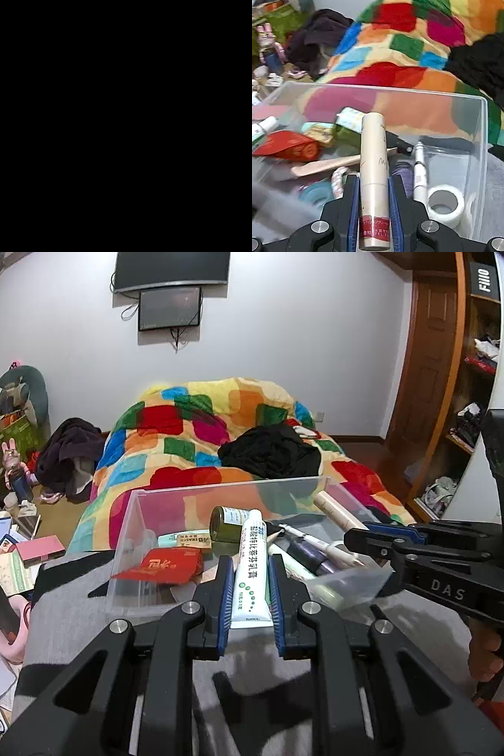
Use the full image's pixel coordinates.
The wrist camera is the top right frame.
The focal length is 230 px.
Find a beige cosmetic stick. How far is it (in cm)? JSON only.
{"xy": [374, 177], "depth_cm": 11.5}
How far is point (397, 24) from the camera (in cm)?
70.3
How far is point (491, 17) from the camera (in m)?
0.634
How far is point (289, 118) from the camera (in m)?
0.310
